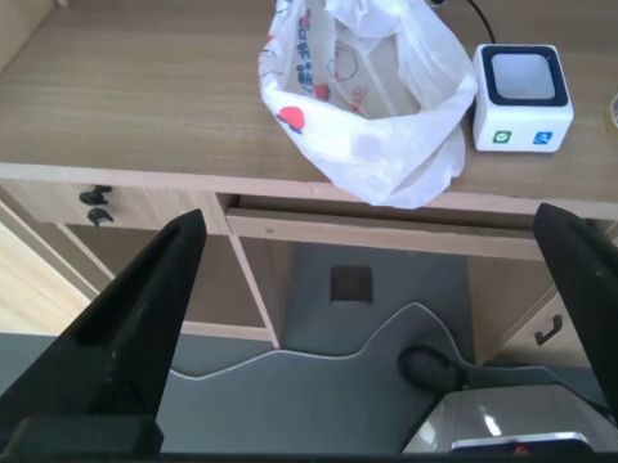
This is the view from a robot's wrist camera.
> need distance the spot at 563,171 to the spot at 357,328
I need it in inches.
29.3
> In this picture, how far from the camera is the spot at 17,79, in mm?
596
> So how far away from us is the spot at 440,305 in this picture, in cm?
114.0
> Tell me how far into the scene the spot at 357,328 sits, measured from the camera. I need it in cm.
112.0
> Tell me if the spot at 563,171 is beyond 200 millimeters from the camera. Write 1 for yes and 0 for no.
1
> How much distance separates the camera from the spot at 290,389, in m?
1.047
